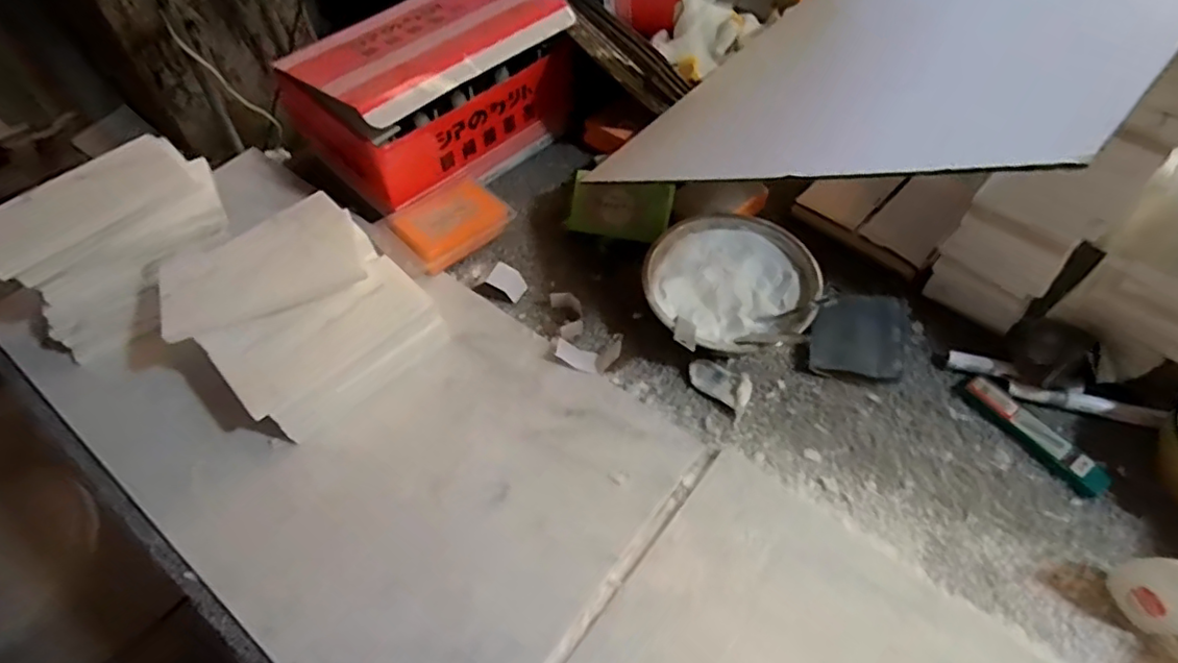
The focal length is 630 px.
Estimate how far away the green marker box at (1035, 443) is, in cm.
49.4
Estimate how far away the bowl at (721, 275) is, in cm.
55.7
